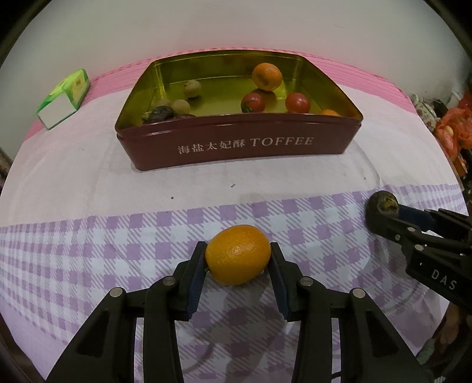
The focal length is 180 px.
<question>What horizontal direction, left or right, takes the maroon TOFFEE tin at 236,144 to the dark fruit at 383,202 in this picture?</question>
<answer>right</answer>
<question>With respect to the picture, does the dark fruit at 383,202 head down or up to reach the maroon TOFFEE tin at 236,144?</question>
<answer>up</answer>
<question>From where the camera sits, is the small orange at 238,254 farther or closer than the maroon TOFFEE tin at 236,144?</question>
<answer>closer</answer>
<question>From what you can see, is the small orange at 238,254 narrow enough to fit between fingers opened to 3 in?</question>
<answer>yep</answer>
<question>in the picture, is the small orange at 238,254 down or up relative to the maroon TOFFEE tin at 236,144?</question>
<answer>down</answer>
